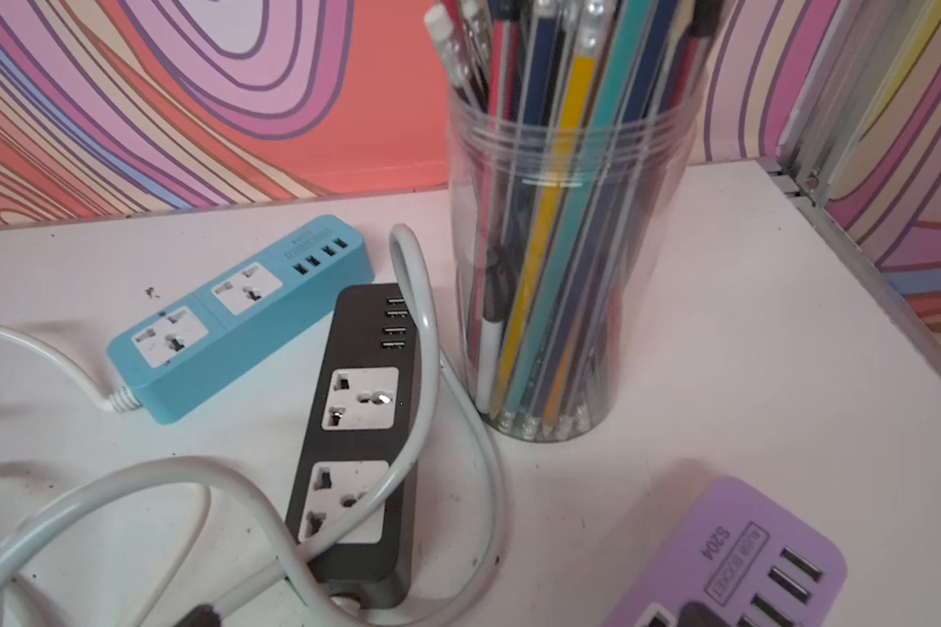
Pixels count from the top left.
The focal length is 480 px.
With the photo rotated by two full turns, is the purple power strip located at (744, 560) to the right or left of the blue power strip located at (209, 335)? Format: JSON
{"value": "right"}
In this photo, which edge of the purple power strip located at (744, 560) faces toward the black power strip located at (370, 371): right or left? Format: JSON
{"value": "left"}
If the arm must grab whichever item is horizontally nearer the left edge of the image, which does it take, the black power strip located at (370, 371) or the blue power strip located at (209, 335)? Format: JSON
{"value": "the blue power strip"}
Scanning the photo from top to bottom, do you reach the purple power strip located at (744, 560) before the blue power strip located at (209, 335)? Format: JSON
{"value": "no"}
If this photo were converted to a disparity image with closer points shown lighter, which would be darker, the purple power strip located at (744, 560) or the blue power strip located at (209, 335)? Format: JSON
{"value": "the blue power strip"}
